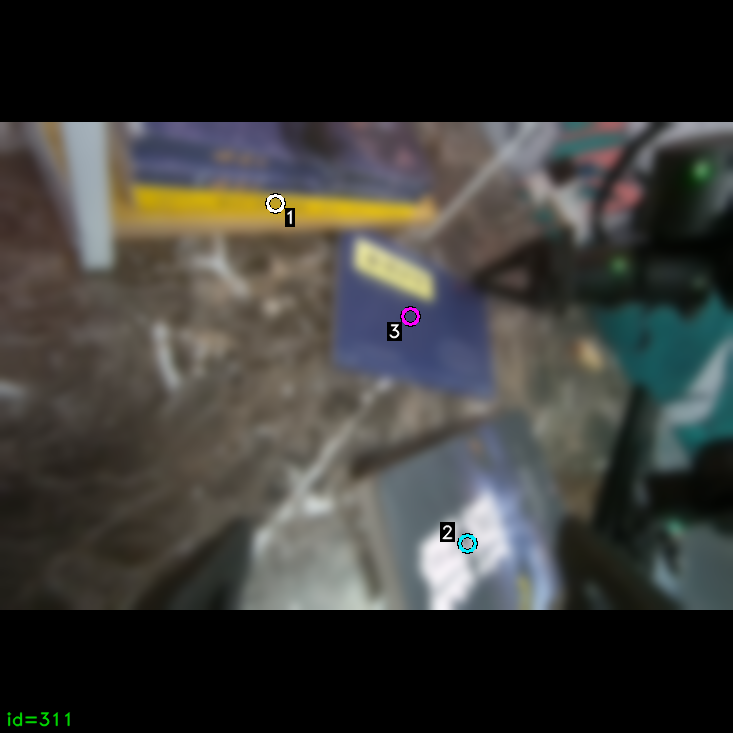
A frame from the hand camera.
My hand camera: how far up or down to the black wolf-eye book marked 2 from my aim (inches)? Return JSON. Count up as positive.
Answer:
{"up_in": -5.2}
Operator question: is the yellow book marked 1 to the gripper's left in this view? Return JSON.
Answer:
{"answer": true}
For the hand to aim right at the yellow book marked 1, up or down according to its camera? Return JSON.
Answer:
{"answer": "up"}
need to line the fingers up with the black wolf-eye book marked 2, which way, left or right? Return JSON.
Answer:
{"answer": "right"}
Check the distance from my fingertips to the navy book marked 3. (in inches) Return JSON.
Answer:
{"answer_in": 8.6}
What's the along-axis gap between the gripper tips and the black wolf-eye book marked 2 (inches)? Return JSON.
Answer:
{"answer_in": 3.4}
